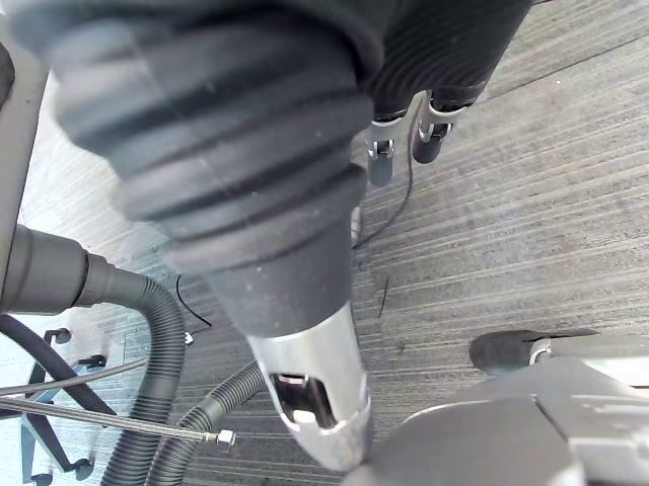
Q1. Where along the depth axis is the surface at (446, 157), counting from the camera? Use mm. Leave out the unit.
A1. 625

Q2. how far is the floor at pixel (548, 201) from the surface at (334, 119) in real life
Use mm. Leave out the unit.
A2. 623

Q3. Tell which is farther away: the floor at pixel (548, 201) or the surface at (79, 49).
A3. floor at pixel (548, 201)

Q4. For this image, is the camera closer to the surface at (147, 169) or not, when compared with the surface at (478, 441)?
A4. yep

Q5. Depth reading at the surface at (334, 119)? Use mm. Leave out the unit.
A5. 48

Q6. camera to the surface at (538, 90) distance pls
Use mm. Leave out the unit.
A6. 573

Q7. Is the surface at (311, 384) less than 35 mm from the camera?
A7. nope

